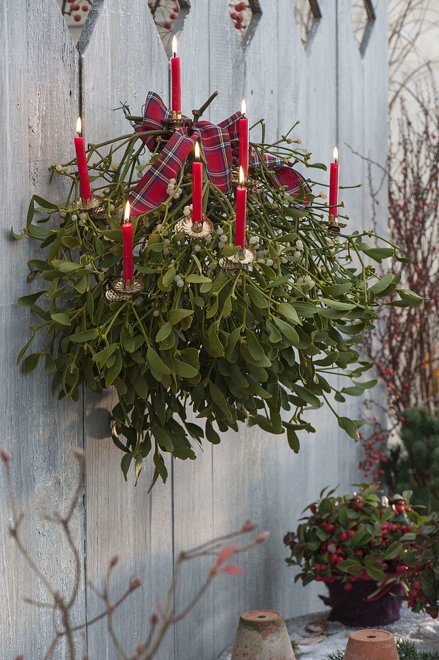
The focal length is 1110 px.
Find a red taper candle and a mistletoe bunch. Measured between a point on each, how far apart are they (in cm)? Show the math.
Red taper candle: pixel (82, 164), depth ≈ 143.1 cm
Mistletoe bunch: pixel (201, 305), depth ≈ 136.8 cm
Difference across the image ≈ 24.1 cm
Depth difference = 143.1 - 136.8 = 6.3 cm
Straight-line distance = √(difference across the image² + depth difference²) = √(24.1² + 6.3²) = 24.9 cm
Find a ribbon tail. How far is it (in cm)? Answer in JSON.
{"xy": [161, 174], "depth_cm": 142.2}
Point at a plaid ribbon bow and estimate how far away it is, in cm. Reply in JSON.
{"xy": [210, 152], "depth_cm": 147.9}
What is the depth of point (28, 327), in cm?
149.5
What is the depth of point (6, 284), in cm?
145.9
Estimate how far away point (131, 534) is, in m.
1.706
